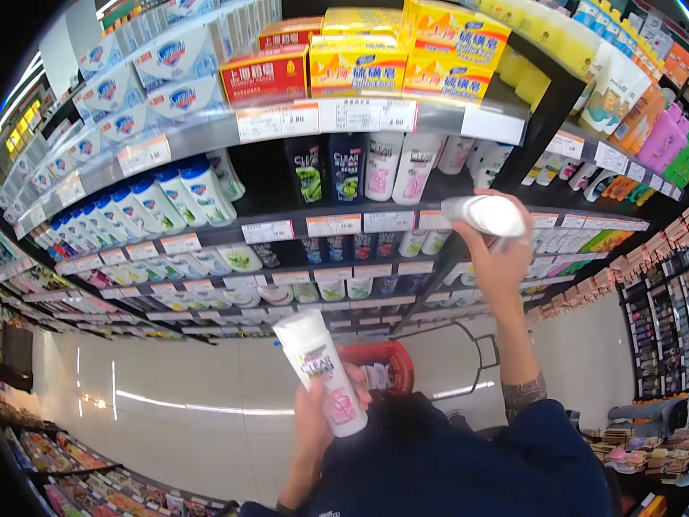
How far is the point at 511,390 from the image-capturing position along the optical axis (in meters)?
0.315

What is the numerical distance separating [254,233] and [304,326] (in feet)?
0.836

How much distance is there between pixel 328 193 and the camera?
444 mm

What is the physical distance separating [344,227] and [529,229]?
313mm

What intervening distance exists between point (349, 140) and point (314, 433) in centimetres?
38.5

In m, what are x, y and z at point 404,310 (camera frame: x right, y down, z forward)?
(0.263, 0.230, 1.128)

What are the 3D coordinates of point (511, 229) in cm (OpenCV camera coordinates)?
(14.9, -2.8, 20.3)

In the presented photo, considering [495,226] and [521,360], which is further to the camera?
[521,360]

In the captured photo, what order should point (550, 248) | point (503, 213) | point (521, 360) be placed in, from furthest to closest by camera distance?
point (550, 248), point (521, 360), point (503, 213)

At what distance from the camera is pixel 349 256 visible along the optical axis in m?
0.629

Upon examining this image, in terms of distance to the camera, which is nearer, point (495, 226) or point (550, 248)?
point (495, 226)

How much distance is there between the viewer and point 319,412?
269 millimetres

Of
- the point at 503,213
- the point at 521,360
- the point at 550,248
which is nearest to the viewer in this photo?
the point at 503,213

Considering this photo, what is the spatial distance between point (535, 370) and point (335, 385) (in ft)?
0.978

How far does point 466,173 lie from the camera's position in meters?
0.514

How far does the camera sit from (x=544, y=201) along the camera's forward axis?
550 millimetres

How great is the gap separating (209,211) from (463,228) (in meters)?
0.401

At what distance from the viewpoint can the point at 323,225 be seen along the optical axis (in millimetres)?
460

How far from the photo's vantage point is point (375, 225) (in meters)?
0.470

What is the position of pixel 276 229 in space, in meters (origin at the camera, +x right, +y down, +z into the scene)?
(-0.122, -0.053, 0.460)

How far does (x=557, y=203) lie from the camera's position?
0.557 m

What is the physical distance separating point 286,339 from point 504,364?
31.8 centimetres
